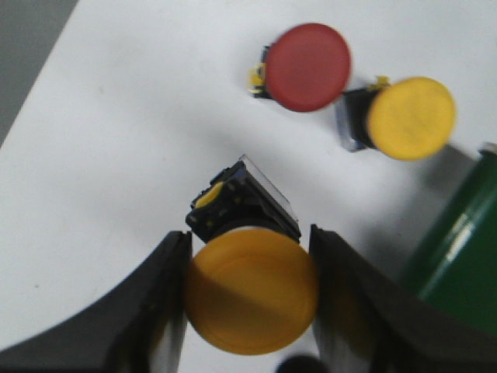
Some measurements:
- Not the length, the width: how wide is the red button at (307, 61) (centimetres)? Roughly is fine. Leave out the unit.
= 4
- Grasp planning: width of the cap at (411, 116) (centimetres)? Roughly is fine. Leave out the unit.
= 4
- Guess how far the red button at (307, 61) is from the lens. (in centimetres) Roughly is fine. Leave out the unit.
= 17
